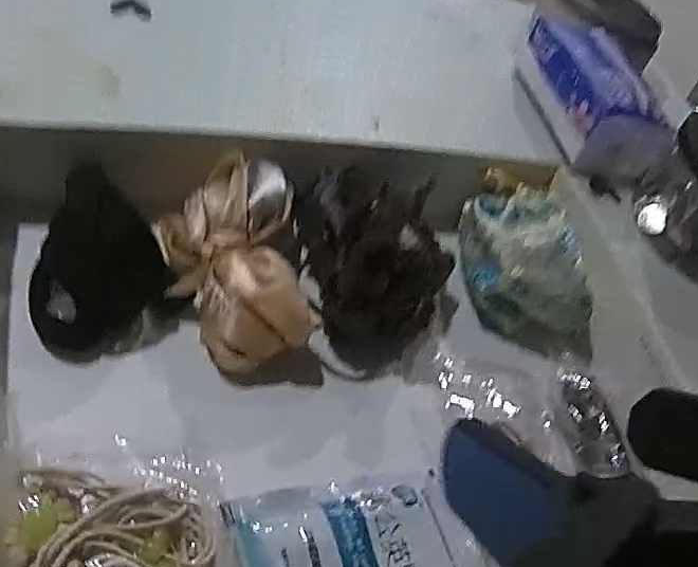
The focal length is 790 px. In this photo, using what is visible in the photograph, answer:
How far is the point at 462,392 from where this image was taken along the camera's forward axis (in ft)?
1.240

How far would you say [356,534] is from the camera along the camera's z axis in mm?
299

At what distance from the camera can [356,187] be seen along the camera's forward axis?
353 millimetres

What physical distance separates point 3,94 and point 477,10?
42.9 centimetres

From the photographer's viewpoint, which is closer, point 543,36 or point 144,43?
point 144,43

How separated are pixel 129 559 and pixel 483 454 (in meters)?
0.158

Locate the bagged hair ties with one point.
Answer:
(114, 563)

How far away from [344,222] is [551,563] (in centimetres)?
27.5

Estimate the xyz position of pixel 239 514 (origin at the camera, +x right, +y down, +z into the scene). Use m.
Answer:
(-0.040, 0.089, 0.292)

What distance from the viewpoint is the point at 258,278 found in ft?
1.088

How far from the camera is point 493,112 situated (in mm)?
560

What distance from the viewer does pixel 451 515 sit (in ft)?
1.058

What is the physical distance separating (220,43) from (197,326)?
0.235 meters

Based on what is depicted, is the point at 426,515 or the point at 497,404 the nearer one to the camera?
the point at 426,515

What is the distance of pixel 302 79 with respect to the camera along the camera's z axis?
19.85 inches

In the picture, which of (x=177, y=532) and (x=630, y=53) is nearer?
(x=177, y=532)

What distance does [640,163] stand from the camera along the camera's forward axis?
552 millimetres

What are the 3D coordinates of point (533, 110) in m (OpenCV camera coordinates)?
(0.144, -0.129, 0.584)
